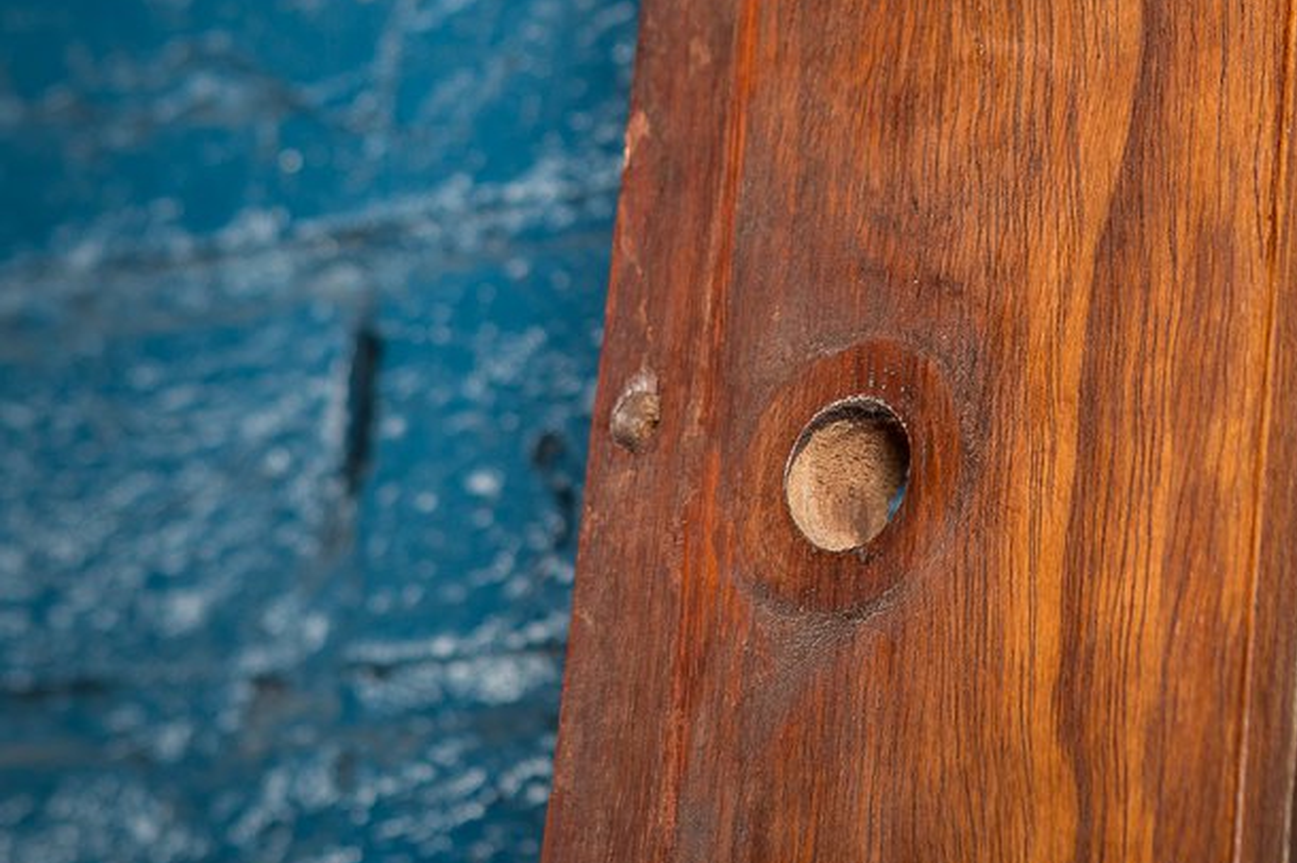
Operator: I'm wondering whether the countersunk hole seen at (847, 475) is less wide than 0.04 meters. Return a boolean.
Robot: true
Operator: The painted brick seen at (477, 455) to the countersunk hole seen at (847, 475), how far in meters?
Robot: 0.15 meters
